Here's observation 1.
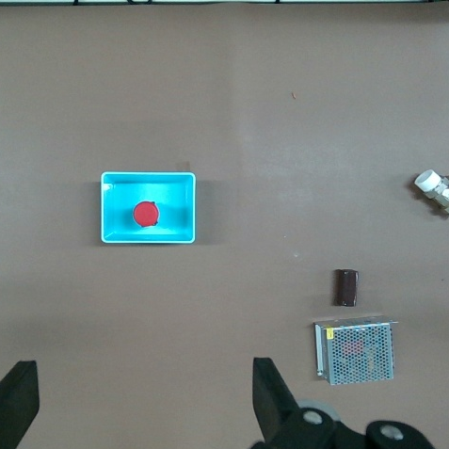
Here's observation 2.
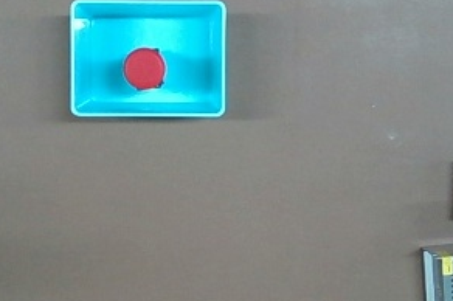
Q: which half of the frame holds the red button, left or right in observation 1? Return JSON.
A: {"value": "left"}
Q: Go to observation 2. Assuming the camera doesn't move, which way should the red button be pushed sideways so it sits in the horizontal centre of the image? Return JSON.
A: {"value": "right"}
